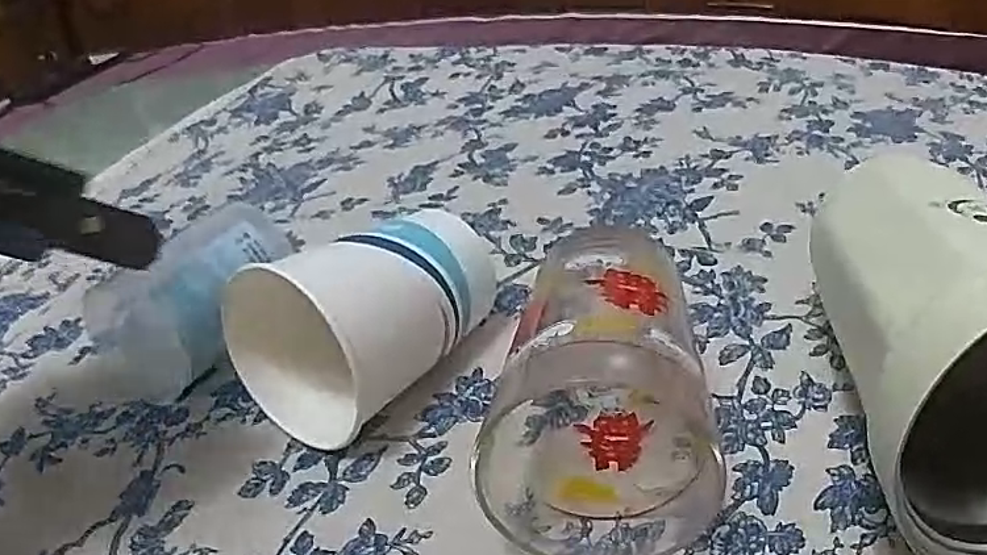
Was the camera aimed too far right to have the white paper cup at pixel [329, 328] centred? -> yes
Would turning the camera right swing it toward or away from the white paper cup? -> away from
